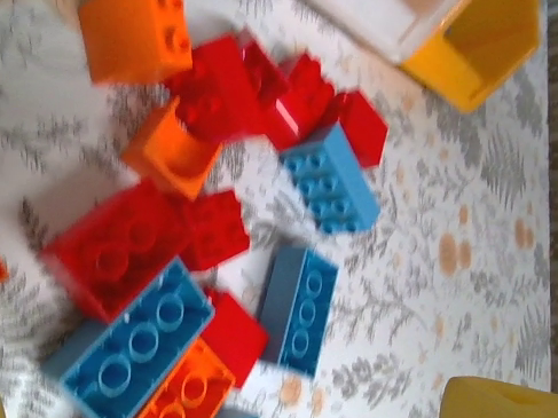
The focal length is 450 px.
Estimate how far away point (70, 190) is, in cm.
17.5
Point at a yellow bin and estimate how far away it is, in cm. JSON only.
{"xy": [489, 38], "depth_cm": 35.1}
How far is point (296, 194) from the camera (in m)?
0.27
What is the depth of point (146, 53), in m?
0.17
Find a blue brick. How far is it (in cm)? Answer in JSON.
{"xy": [323, 167], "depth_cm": 24.5}
